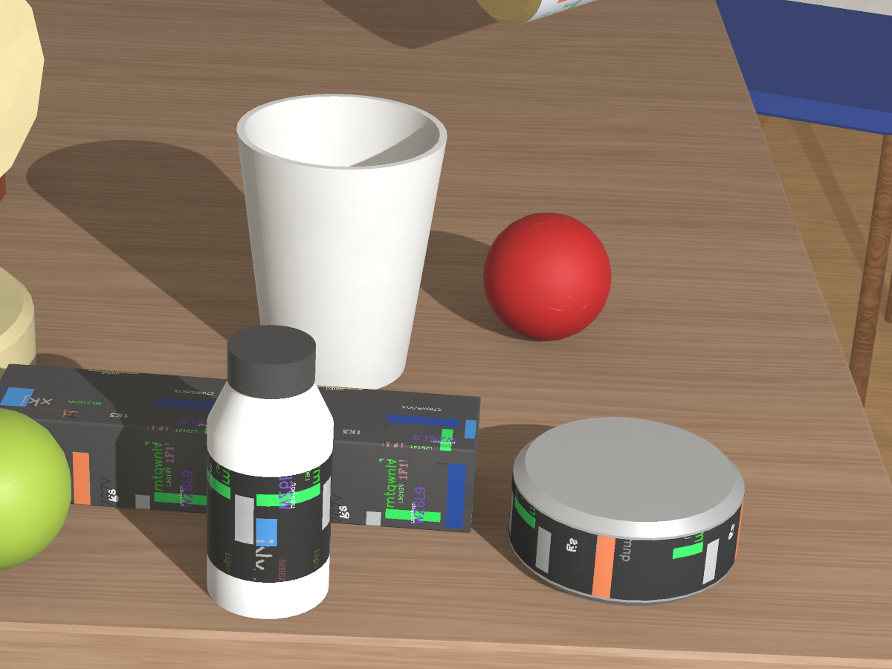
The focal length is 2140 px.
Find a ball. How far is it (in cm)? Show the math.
Pixel: (547, 276)
Edges: (483, 276), (611, 276)
Apparent size = 611 - 483 = 128 px
Actual size ≈ 5.6 cm
Depth = focal length * actual size / apparent size = 2140 * 5.6 / 128 = 93.6 cm
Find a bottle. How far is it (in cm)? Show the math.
Pixel: (269, 478)
Edges: (266, 618), (272, 325)
Apparent size = sqrt((272 - 266)^2 + (618 - 325)^2) = 293 px
Actual size ≈ 10.3 cm
Depth = focal length * actual size / apparent size = 2140 * 10.3 / 293 = 75.2 cm
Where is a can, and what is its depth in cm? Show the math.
Pixel: (625, 511)
Edges: (511, 499), (740, 523)
Apparent size = sqrt((740 - 511)^2 + (523 - 499)^2) = 230 px
Actual size ≈ 8.3 cm
Depth = focal length * actual size / apparent size = 2140 * 8.3 / 230 = 77.2 cm
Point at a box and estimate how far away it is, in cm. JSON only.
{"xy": [165, 441], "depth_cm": 79.3}
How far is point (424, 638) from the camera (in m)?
0.739
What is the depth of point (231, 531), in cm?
73.4
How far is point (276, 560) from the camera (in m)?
0.735
